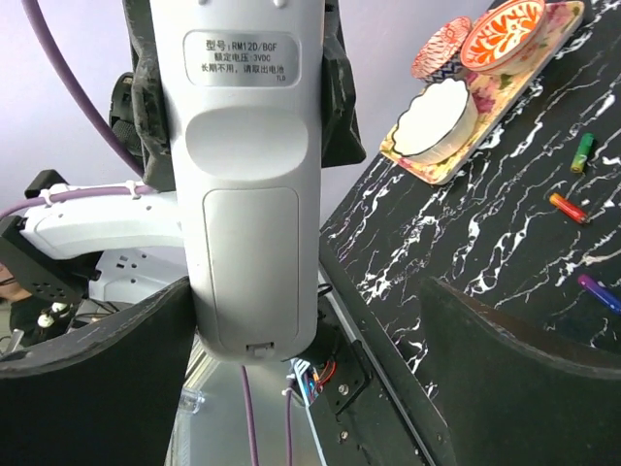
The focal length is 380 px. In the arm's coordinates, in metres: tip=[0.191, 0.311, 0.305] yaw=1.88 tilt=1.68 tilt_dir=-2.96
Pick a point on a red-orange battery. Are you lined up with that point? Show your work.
Red-orange battery: at (574, 213)
Spot straight below the gripper: (618, 461)
Gap right in the image ≈ 0.083 m (measured parallel to the ground, though from here the point appears left of the landing spot)
Gap up in the image ≈ 0.194 m
Image right, in the arm's axes = (cos(yaw), sin(yaw)) = (cos(1.88), sin(1.88)) = (-0.304, 0.953)
Image up, in the arm's axes = (-sin(yaw), cos(yaw)) = (-0.953, -0.304)
Move = gap right × image right + gap up × image up = 0.083 × (-0.304, 0.953) + 0.194 × (-0.953, -0.304) = (-0.210, 0.020) m
Target = tip + move = (0.191, 0.311) + (-0.210, 0.020) = (-0.019, 0.331) m
Distance to move = √((-0.210)² + 0.020²) = 0.211 m
Lined up (within 0.02 m)? 0.211 ≥ 0.02, so no
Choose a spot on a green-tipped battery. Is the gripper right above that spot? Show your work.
Green-tipped battery: at (580, 157)
Spot straight below the gripper: (618, 461)
Gap right in the image ≈ 0.121 m (measured parallel to the ground, though from here the point appears left of the landing spot)
Gap up in the image ≈ 0.250 m
Image right, in the arm's axes = (cos(yaw), sin(yaw)) = (cos(1.88), sin(1.88)) = (-0.304, 0.953)
Image up, in the arm's axes = (-sin(yaw), cos(yaw)) = (-0.953, -0.304)
Move = gap right × image right + gap up × image up = 0.121 × (-0.304, 0.953) + 0.250 × (-0.953, -0.304) = (-0.275, 0.039) m
Target = tip + move = (0.191, 0.311) + (-0.275, 0.039) = (-0.084, 0.350) m
Distance to move = √((-0.275)² + 0.039²) = 0.278 m
Lined up (within 0.02 m)? 0.278 ≥ 0.02, so no
